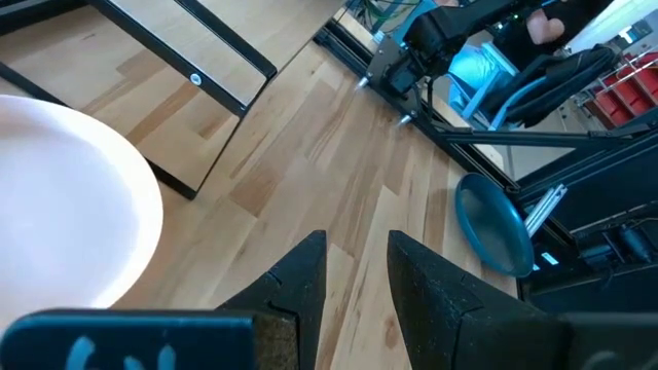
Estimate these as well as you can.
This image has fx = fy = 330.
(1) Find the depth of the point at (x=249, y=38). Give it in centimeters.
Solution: 24.4
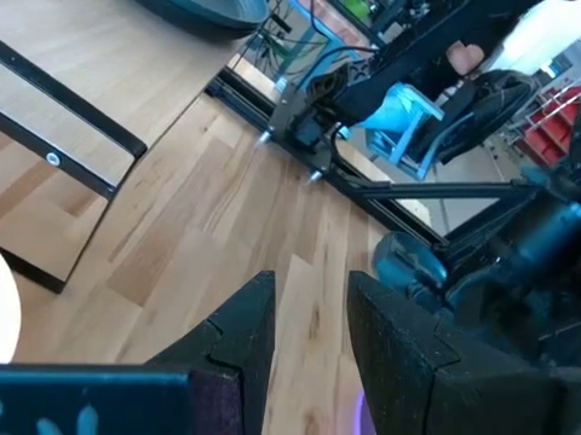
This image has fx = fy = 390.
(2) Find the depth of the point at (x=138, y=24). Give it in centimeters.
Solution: 31.7
